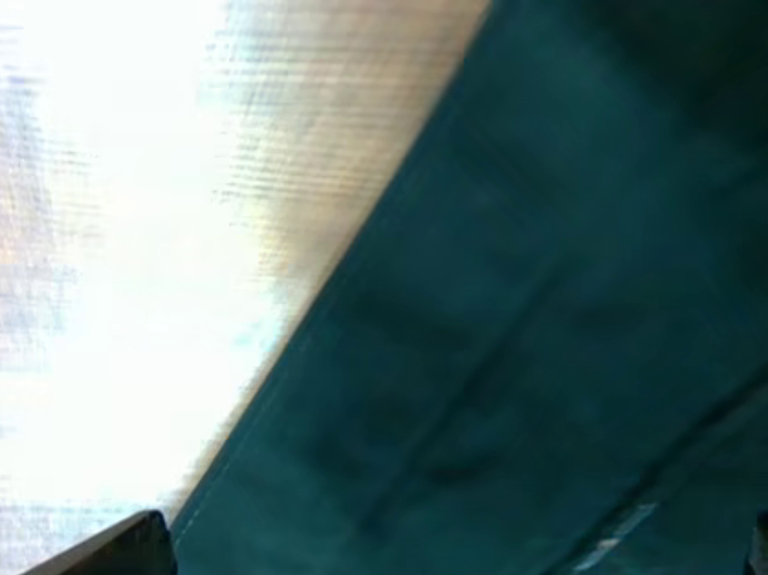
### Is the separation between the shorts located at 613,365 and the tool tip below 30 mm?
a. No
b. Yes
a. No

